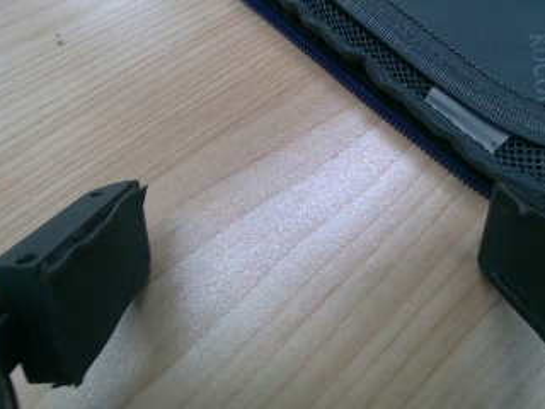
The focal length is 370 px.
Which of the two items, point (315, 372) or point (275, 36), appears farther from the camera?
point (275, 36)

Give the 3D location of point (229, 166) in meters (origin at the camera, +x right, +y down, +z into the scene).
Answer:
(-0.013, -0.011, 0.110)

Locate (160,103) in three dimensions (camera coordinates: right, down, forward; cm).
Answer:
(-3.6, -3.3, 12.0)

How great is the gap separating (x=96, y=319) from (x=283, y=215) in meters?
0.05

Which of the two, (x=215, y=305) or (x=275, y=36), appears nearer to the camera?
(x=215, y=305)

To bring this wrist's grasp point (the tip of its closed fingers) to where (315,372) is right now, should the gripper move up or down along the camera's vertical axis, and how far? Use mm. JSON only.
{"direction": "down", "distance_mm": 33}

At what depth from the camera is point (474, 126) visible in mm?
100

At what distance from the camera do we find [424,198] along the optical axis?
0.341 feet

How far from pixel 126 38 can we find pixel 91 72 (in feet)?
0.06

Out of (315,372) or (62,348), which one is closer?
(62,348)

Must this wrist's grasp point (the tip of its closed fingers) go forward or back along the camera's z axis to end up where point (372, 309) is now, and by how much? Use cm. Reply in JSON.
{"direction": "back", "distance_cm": 2.0}

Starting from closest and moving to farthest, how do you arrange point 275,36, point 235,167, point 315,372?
point 315,372, point 235,167, point 275,36

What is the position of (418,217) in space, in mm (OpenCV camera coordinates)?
(41, 4, 102)

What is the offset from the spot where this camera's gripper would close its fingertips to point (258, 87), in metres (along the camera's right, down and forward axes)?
(-0.021, -0.045, 0.010)

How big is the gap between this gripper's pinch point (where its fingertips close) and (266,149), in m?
0.03

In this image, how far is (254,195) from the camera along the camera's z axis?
4.18 inches

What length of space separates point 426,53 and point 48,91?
12.0 cm

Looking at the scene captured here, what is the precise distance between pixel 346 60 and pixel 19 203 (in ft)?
0.35

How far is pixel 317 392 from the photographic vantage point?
0.280ft

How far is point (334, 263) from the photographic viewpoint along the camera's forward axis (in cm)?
9.7

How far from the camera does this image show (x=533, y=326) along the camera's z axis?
0.07 m

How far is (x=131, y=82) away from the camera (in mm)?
124

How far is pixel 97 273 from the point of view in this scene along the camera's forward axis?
0.233 ft

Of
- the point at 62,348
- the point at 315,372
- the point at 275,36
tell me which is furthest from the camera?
the point at 275,36

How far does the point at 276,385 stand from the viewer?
86mm

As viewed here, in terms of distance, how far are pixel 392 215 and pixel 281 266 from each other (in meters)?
0.03

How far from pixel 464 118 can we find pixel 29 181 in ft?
0.42
